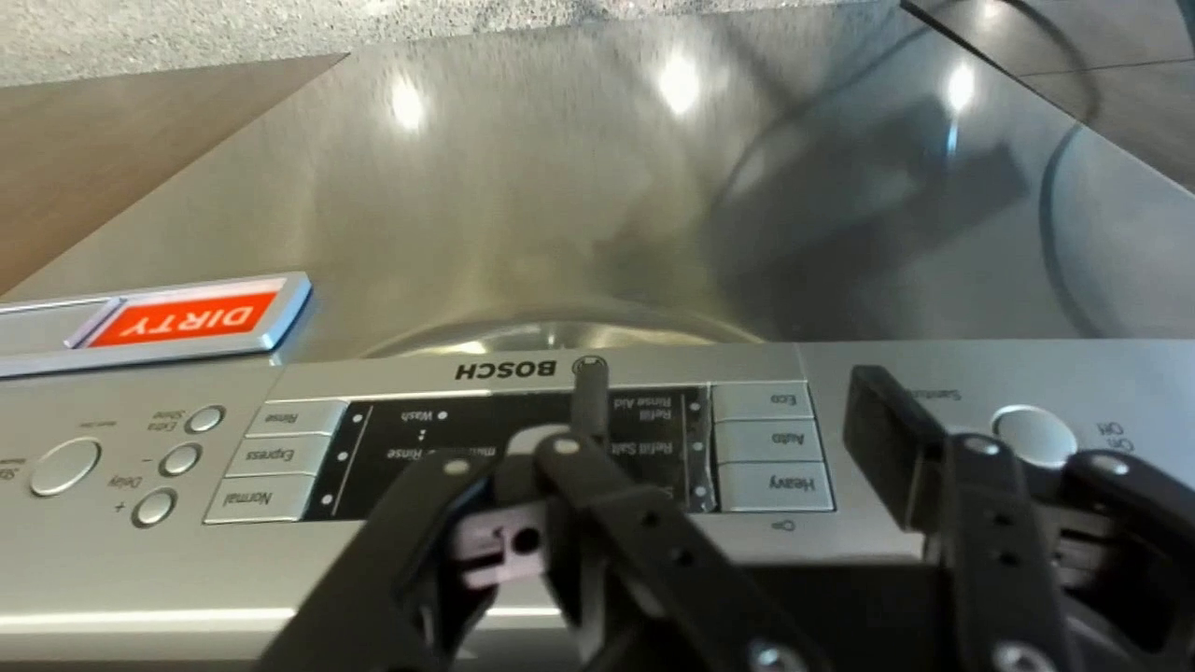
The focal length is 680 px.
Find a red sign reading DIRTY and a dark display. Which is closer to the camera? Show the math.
Red sign reading DIRTY: pixel (221, 315), depth ≈ 29.3 cm
Dark display: pixel (408, 427), depth ≈ 21.7 cm
Depths: 21.7 < 29.3
Closer: dark display
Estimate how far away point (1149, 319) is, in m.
0.253
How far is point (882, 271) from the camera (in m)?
0.300
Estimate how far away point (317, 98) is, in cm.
64.0
